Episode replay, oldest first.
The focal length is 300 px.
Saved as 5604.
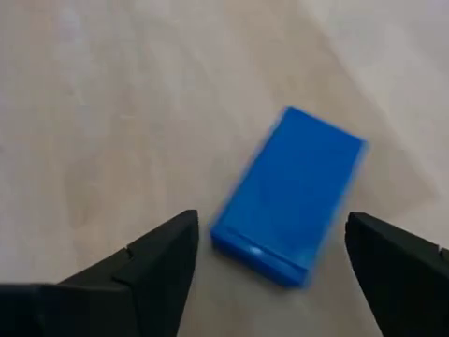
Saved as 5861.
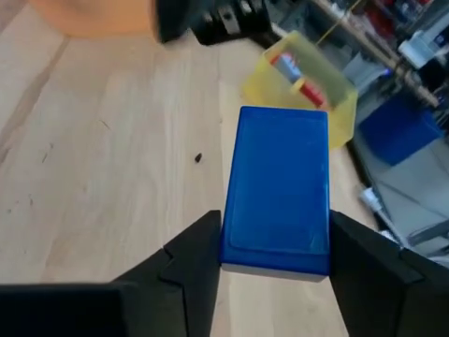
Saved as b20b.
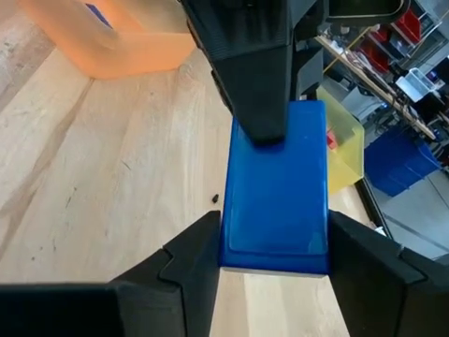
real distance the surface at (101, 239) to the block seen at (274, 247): 7.0 inches
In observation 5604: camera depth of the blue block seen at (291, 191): 4.1 inches
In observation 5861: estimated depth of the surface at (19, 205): 8.2 inches
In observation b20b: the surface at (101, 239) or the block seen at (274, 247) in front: the block seen at (274, 247)
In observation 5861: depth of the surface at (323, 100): 19.5 inches
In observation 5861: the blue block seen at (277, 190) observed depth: 3.9 inches
